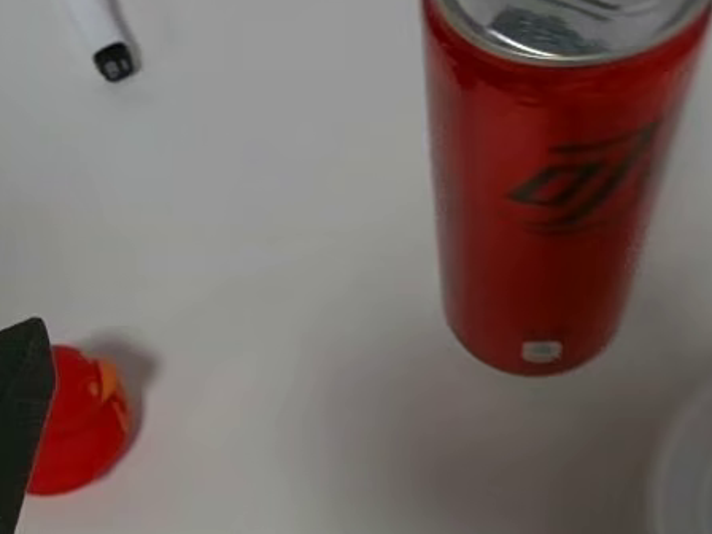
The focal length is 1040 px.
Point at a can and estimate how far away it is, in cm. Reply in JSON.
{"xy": [566, 104], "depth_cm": 19.2}
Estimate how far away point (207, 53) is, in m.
0.378
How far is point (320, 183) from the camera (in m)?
0.353
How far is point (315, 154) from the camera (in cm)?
35.7
